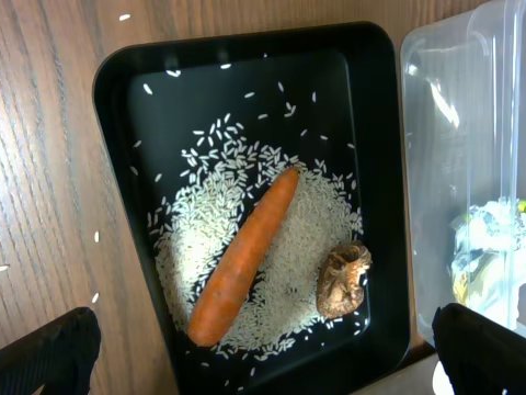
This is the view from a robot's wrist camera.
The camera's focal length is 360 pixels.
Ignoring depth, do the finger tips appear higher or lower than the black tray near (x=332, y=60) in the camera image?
Lower.
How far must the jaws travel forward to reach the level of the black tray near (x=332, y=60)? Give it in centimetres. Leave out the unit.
20.5
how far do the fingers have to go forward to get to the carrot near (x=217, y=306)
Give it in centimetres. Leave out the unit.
10.5
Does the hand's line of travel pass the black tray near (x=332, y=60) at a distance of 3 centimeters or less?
No.
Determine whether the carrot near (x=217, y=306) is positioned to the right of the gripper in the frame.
No.
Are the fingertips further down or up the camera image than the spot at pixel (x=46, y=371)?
Up.
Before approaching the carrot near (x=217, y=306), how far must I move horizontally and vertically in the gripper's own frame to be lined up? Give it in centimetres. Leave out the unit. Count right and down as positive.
-3.2, 9.2
